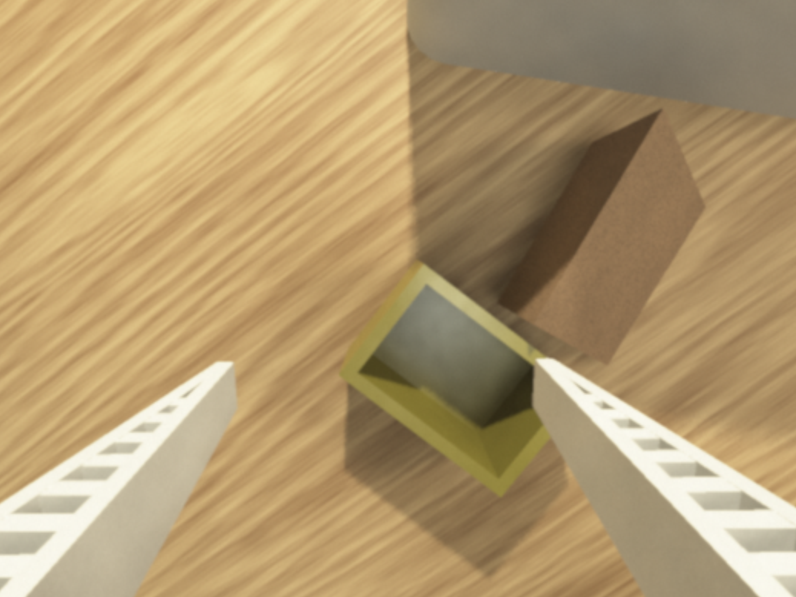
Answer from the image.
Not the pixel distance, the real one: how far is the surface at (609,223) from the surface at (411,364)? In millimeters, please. 142
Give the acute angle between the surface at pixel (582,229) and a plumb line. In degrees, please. 1
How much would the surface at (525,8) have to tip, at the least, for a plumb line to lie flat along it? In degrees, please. 0
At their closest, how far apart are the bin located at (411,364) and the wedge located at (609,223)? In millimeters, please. 8
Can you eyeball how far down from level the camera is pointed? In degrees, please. 83
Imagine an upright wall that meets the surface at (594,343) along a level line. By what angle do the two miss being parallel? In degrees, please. 45
